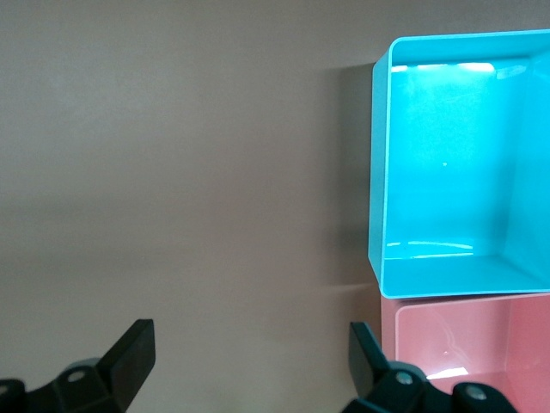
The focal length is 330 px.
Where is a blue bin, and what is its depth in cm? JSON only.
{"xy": [459, 219], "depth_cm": 51.2}
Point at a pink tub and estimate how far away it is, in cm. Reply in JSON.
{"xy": [491, 340], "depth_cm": 56.6}
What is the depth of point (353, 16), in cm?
44.0
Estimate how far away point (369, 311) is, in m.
0.548
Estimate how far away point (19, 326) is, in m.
0.549
